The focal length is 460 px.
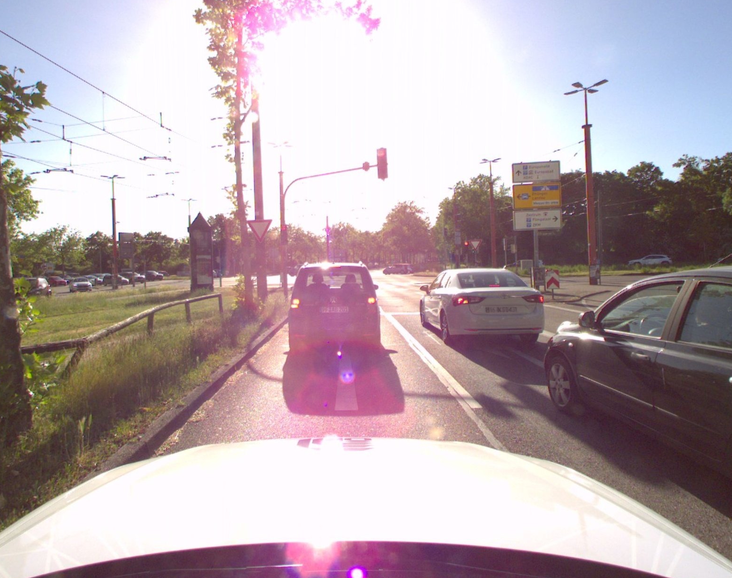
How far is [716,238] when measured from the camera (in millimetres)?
62397

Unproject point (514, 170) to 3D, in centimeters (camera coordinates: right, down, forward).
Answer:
(709, -571, 2268)

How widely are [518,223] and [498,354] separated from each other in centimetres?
1624

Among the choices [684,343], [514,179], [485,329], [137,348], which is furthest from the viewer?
[514,179]

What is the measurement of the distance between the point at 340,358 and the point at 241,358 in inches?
64.4

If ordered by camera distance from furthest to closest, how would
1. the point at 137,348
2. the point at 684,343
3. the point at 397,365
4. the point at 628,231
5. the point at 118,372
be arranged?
the point at 628,231, the point at 397,365, the point at 137,348, the point at 118,372, the point at 684,343

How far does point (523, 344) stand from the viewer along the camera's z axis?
8.47 m

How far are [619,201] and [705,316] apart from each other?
67732 millimetres

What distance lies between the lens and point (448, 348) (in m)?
8.60

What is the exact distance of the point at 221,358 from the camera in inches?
271

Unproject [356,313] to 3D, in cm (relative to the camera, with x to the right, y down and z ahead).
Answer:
(-21, 43, 808)

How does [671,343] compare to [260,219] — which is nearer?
[671,343]

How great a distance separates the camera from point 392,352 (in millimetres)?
8314

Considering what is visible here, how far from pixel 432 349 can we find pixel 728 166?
73.7m

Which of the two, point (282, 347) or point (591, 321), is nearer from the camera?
point (591, 321)

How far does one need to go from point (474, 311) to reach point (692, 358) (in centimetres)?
514

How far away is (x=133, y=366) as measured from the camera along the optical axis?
5.40 metres

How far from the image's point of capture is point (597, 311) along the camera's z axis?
452 cm

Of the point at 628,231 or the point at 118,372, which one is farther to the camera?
the point at 628,231

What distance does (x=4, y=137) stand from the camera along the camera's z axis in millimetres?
3468

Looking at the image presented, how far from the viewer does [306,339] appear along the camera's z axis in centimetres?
863

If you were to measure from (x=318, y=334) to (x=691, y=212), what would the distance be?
7311cm

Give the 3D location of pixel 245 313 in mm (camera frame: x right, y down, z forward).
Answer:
(-3203, 619, 11808)
